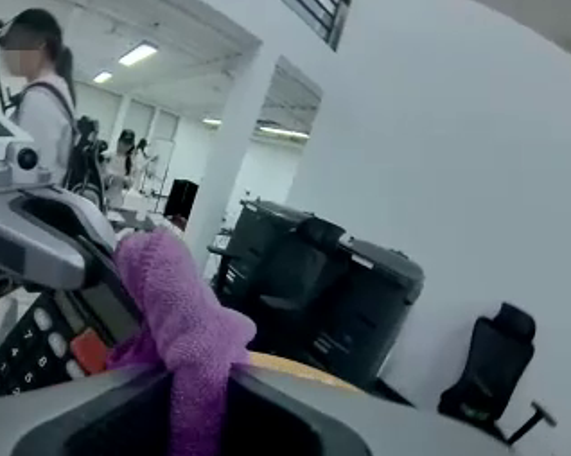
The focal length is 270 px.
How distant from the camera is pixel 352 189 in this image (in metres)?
2.483

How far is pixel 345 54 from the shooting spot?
8.607 feet

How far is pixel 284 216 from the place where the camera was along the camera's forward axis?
1910mm

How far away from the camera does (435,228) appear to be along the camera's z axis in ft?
6.687

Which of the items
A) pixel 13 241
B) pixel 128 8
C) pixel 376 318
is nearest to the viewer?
pixel 13 241

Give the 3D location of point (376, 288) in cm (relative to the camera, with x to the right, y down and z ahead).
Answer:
(50.9, 32.6, 153.0)

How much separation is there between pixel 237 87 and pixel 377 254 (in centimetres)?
177.4

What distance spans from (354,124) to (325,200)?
749mm

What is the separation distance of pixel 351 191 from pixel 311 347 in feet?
4.597

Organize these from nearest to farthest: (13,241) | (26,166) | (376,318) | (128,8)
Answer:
1. (13,241)
2. (26,166)
3. (376,318)
4. (128,8)

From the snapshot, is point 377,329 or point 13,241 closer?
point 13,241

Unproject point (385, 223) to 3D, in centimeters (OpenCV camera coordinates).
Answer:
(81.5, -3.6, 227.7)

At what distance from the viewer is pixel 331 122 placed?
2.675 metres

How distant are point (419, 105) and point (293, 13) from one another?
1.357 meters

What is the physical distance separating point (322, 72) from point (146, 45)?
1.940 m

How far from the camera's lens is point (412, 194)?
2164 mm

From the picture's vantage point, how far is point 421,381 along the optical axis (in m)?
1.930

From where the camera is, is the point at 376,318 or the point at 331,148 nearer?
the point at 376,318

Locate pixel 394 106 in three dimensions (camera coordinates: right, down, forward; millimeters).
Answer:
(975, -1022, 2297)

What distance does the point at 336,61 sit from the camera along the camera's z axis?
8.819 feet

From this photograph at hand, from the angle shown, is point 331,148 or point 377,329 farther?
point 331,148

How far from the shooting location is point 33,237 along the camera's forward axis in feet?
0.329

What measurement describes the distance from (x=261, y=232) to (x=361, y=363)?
3.517 ft
